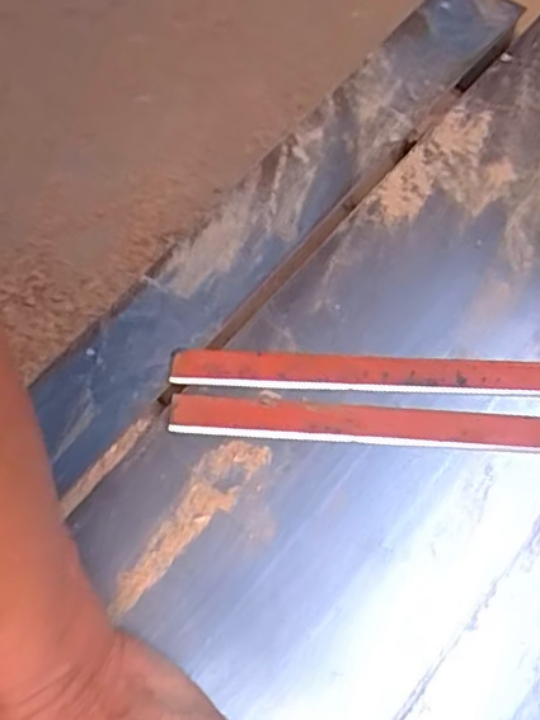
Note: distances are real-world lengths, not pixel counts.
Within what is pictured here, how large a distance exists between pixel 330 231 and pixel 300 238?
20 mm

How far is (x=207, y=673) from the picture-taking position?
344 millimetres

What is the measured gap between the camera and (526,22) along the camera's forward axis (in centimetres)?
56.6

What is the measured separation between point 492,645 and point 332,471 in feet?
0.403

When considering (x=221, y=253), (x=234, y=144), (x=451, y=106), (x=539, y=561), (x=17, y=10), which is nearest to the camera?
(x=539, y=561)

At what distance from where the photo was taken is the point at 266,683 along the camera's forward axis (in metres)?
0.344

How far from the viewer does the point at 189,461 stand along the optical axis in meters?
0.402

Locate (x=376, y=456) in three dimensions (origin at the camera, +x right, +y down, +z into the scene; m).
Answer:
(0.059, 0.054, 0.406)

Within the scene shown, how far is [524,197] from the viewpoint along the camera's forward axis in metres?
0.492

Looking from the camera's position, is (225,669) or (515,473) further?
(515,473)

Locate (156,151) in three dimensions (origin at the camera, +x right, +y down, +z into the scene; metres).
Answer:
(-0.233, -0.421, 1.630)

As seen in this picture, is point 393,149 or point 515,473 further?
point 393,149

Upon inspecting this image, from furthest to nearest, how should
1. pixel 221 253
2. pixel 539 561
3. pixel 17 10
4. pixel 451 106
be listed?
1. pixel 17 10
2. pixel 451 106
3. pixel 221 253
4. pixel 539 561

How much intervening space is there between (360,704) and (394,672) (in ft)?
0.077

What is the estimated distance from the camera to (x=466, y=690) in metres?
0.346

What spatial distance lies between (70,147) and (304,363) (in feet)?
4.412

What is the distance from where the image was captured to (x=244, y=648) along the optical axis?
0.354 m

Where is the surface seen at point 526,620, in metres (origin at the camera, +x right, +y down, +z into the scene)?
(0.133, 0.135, 0.364)

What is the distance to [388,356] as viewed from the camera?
43.4cm

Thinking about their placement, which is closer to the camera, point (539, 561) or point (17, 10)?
point (539, 561)

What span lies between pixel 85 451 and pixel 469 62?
1.249 ft

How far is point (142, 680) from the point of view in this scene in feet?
1.051

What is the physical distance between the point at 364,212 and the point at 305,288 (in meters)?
0.068
